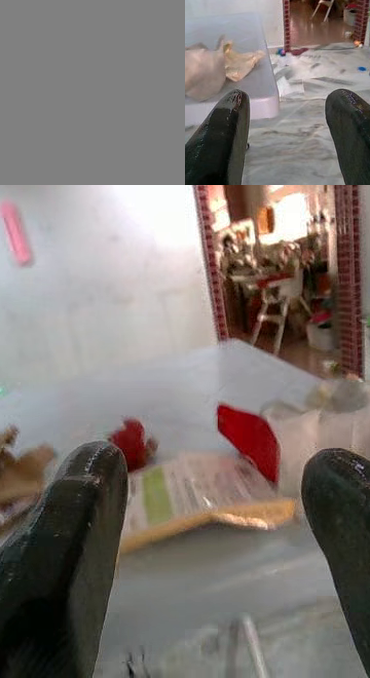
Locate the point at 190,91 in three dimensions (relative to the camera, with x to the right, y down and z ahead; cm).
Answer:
(-15.1, -0.2, 39.6)

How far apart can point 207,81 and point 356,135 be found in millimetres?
360

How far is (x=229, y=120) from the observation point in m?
0.070

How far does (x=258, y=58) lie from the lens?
48.6 centimetres

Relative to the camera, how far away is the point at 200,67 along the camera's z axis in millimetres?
411

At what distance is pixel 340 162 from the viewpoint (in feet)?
0.298

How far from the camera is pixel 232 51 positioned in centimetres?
46.5

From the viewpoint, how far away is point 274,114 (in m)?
0.389

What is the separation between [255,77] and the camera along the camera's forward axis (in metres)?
0.441

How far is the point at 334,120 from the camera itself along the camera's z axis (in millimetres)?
94

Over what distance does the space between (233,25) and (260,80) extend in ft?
1.735

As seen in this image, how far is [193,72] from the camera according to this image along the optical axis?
0.410 metres

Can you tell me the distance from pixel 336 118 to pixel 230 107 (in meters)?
0.042

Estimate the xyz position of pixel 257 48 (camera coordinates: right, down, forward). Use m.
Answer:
(-0.055, -0.121, 0.624)

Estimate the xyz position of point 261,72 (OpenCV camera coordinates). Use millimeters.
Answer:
(-32, -41, 461)
